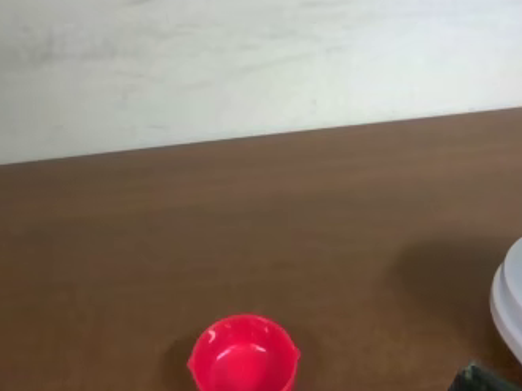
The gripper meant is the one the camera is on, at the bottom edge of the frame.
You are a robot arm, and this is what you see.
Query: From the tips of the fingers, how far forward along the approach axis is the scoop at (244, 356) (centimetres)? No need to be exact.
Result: 16 centimetres forward.
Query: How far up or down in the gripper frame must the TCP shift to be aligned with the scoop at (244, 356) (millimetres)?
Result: For the arm to point straight at the scoop at (244, 356), its up/down shift in the gripper's frame is 141 millimetres down.
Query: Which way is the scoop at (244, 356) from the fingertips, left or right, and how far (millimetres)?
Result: Roughly 17 millimetres to the right for the scoop at (244, 356).
